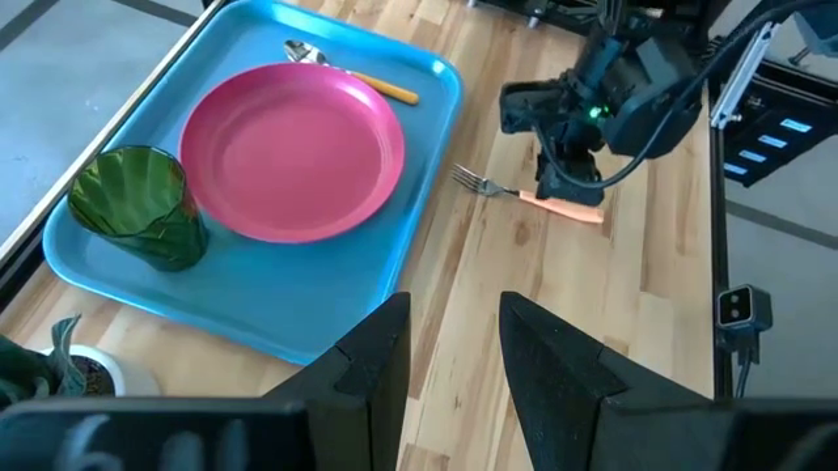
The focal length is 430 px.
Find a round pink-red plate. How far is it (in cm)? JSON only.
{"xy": [292, 139], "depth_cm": 52.2}
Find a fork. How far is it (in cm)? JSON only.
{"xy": [481, 185], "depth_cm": 54.9}
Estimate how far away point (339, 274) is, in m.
0.47
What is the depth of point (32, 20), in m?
1.57
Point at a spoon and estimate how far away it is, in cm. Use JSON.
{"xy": [301, 51], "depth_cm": 57.0}
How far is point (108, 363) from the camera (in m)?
0.34
